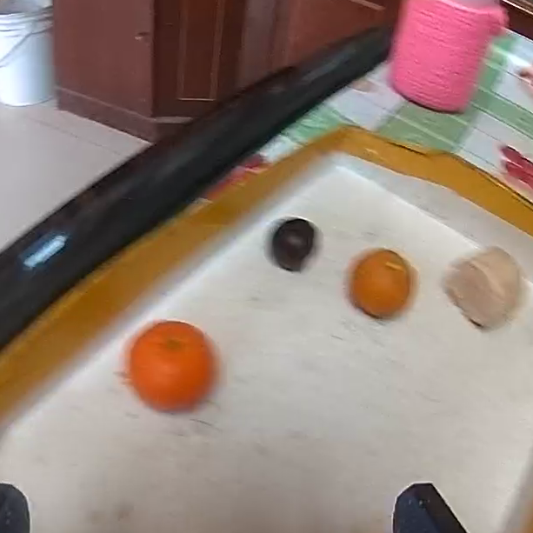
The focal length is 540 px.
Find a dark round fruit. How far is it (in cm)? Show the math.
Pixel: (292, 243)
Edge pixels: (277, 265), (307, 220)
Size in the image = √((307 − 277)² + (265 − 220)²) = 54 px
Physical size ≈ 2.6 cm
Distance = focal length × physical size / size in the image = 540 × 2.6 / 54 = 26.0 cm
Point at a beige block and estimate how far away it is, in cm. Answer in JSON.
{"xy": [483, 287], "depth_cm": 23.0}
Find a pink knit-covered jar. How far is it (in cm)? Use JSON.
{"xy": [453, 24], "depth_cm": 31.6}
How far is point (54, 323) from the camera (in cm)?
18.7
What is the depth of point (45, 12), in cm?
141.4
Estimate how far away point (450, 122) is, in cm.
37.6
